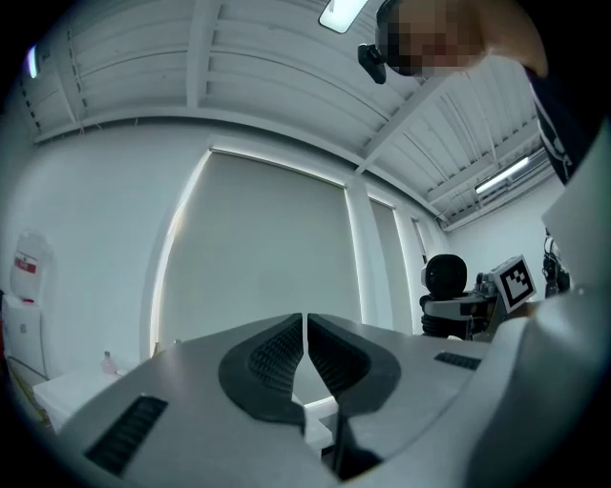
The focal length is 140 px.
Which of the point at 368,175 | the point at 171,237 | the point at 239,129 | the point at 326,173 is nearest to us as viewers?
the point at 171,237

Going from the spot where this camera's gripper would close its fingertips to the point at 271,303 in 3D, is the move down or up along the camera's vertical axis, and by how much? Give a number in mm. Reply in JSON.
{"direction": "down", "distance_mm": 371}

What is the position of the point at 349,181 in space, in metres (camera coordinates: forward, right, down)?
(1.776, 0.579, -0.831)

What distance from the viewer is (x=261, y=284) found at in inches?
38.69

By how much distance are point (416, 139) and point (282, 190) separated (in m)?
1.977

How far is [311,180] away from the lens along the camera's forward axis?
5.321 feet

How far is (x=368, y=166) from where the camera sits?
5.605 ft

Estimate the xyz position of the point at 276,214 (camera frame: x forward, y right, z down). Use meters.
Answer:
(1.243, -0.262, -0.259)

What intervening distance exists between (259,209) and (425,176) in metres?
2.889

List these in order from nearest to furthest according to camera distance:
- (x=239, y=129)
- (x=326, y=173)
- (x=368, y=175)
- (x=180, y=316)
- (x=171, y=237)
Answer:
(x=180, y=316), (x=171, y=237), (x=239, y=129), (x=326, y=173), (x=368, y=175)

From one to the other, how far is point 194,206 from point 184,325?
0.854 m

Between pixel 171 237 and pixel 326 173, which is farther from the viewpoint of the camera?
pixel 326 173

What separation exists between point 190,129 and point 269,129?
806 millimetres

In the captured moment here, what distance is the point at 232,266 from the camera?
937 millimetres

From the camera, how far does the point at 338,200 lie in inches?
67.09

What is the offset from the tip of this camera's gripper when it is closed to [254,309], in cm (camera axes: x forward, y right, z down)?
(79.1, -35.9, 39.2)

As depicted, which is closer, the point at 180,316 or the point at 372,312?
the point at 180,316

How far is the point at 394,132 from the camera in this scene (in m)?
1.210

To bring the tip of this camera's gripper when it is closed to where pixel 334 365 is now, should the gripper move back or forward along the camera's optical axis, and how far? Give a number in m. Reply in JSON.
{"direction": "back", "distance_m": 0.035}

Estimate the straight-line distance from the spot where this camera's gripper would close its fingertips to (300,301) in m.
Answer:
1.034

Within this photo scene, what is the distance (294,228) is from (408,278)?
1833 mm

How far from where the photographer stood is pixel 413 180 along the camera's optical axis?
85.42 inches

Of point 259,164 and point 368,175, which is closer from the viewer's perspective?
point 259,164

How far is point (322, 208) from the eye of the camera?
1526mm

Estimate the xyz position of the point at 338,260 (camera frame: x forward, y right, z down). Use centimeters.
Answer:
(137.4, 31.4, 16.2)

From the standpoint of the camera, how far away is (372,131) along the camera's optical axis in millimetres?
1410

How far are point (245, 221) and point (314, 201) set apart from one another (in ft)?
2.506
